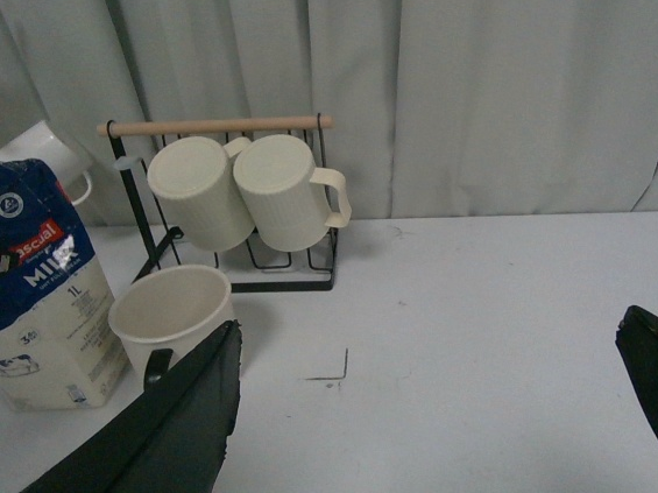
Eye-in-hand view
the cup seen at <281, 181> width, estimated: 8.7 centimeters.
